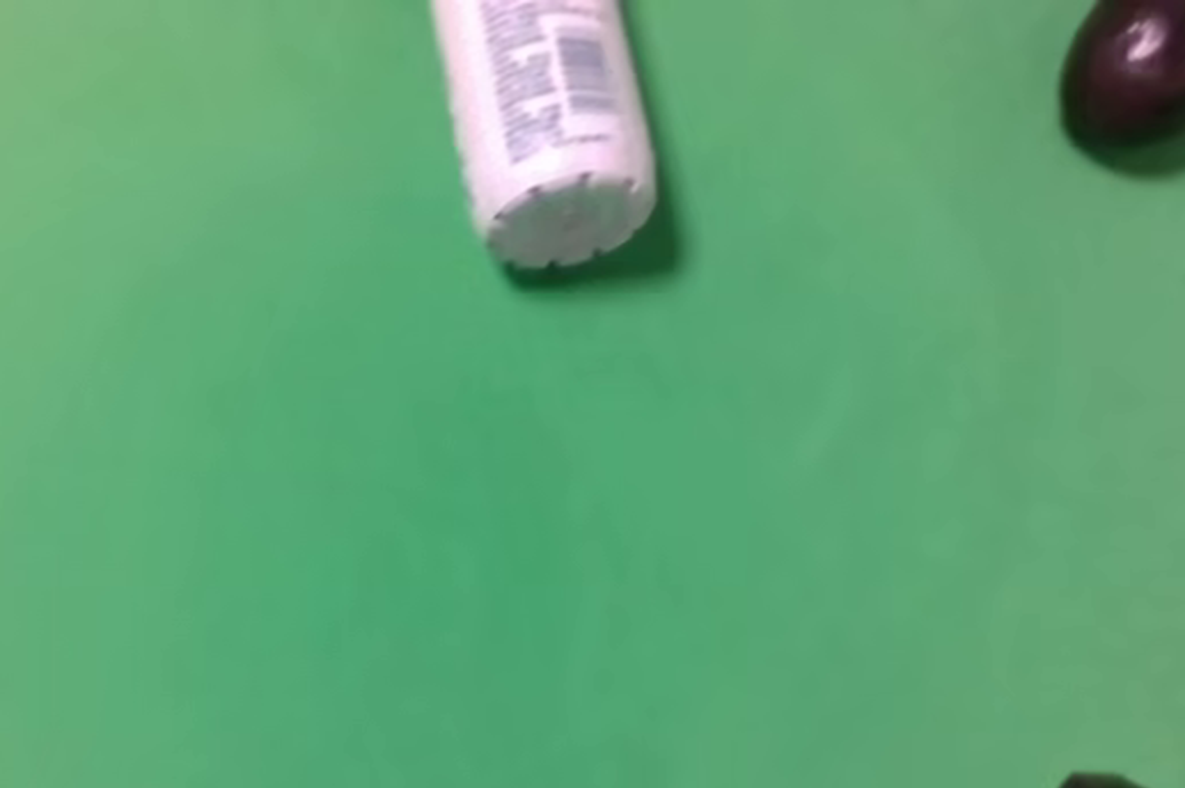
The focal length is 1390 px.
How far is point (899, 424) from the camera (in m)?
0.363
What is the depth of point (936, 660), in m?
0.351
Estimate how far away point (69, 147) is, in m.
0.368
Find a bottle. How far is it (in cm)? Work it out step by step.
Position in the image: (542, 79)
Opposite edges: (459, 140), (639, 106)
Size in pixels = √((639 − 459)² + (140 − 106)²) = 183 px
Real size ≈ 4.4 cm
Distance from the camera = focal length × real size ÷ size in pixels = 1390 × 4.4 ÷ 183 = 33.4 cm
